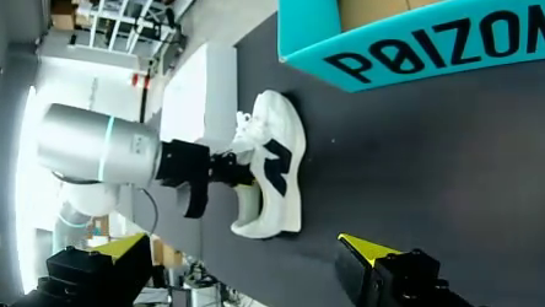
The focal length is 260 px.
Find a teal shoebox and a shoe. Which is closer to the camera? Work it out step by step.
Teal shoebox: pixel (372, 32), depth ≈ 21.9 cm
Shoe: pixel (269, 140), depth ≈ 47.2 cm
Depths: 21.9 < 47.2
Answer: teal shoebox
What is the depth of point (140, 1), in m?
3.62
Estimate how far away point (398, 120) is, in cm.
32.9
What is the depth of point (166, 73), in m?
3.89
